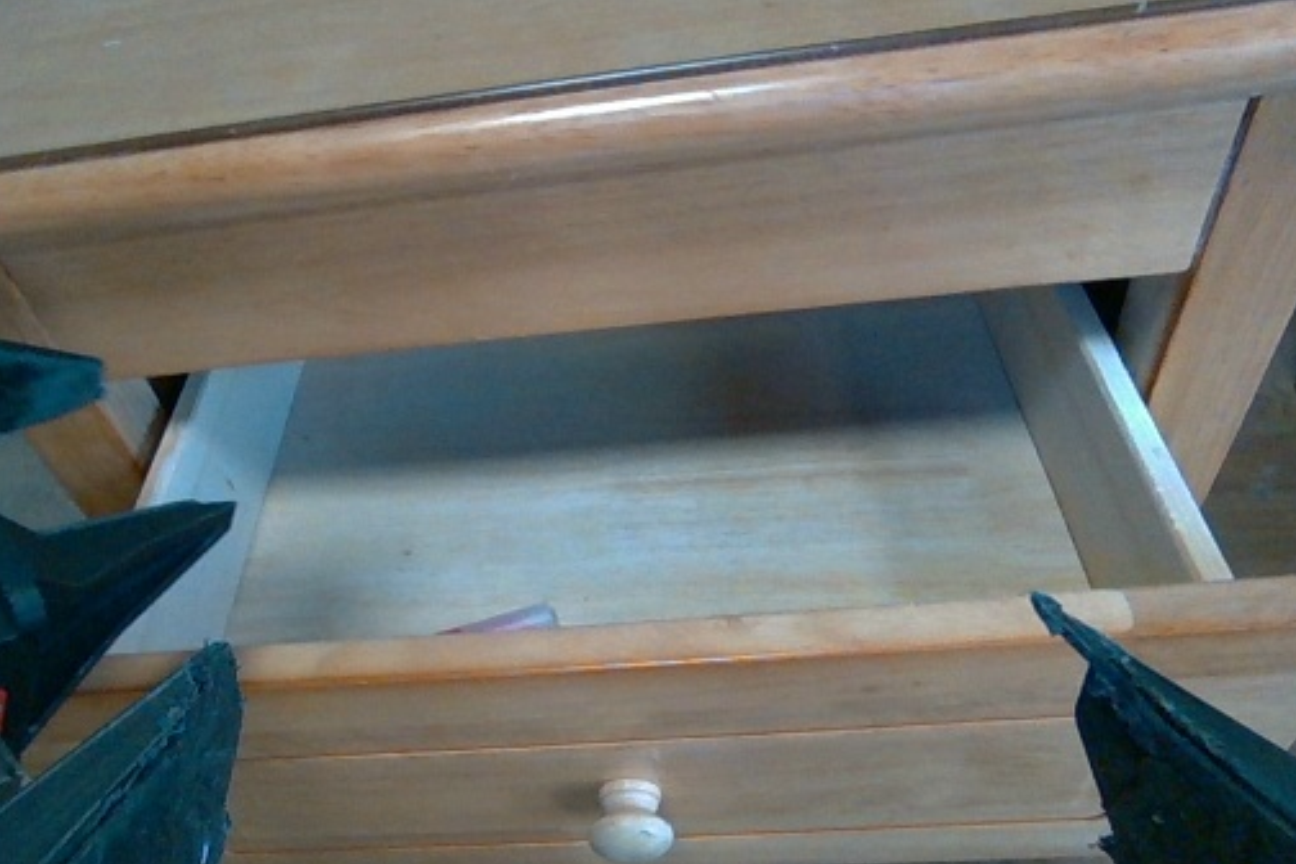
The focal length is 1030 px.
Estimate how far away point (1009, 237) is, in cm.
31.0
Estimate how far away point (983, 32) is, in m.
0.264
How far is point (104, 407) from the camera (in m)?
0.375
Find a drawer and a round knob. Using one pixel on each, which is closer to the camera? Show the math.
Drawer: at (790, 520), depth ~ 41.9 cm
Round knob: at (631, 834), depth ~ 29.4 cm
Comparison: 29.4 < 41.9
Closer to the camera: round knob
